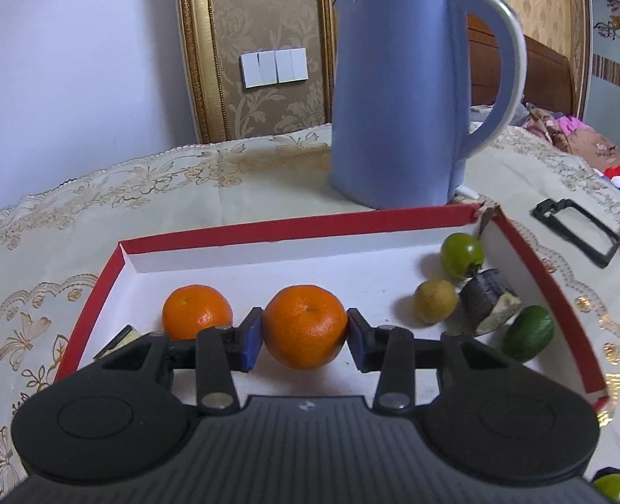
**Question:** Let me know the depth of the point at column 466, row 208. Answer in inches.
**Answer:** 9.0

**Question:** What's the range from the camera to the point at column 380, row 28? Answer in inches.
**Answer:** 7.7

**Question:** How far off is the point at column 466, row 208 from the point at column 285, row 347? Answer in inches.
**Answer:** 7.5

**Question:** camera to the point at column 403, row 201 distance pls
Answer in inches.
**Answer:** 11.2

